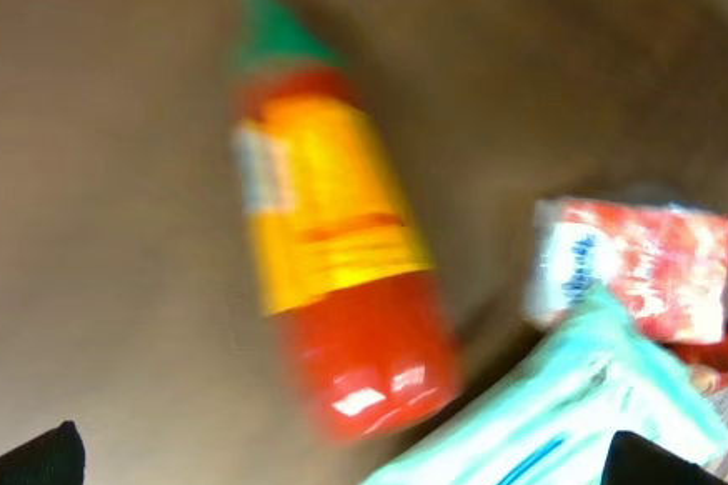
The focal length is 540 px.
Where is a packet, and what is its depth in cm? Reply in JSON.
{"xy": [650, 250], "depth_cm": 22.3}
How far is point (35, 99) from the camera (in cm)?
25.2
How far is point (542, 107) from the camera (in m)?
0.254
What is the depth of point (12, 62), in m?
0.254
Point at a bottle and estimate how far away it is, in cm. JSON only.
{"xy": [350, 299], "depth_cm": 19.2}
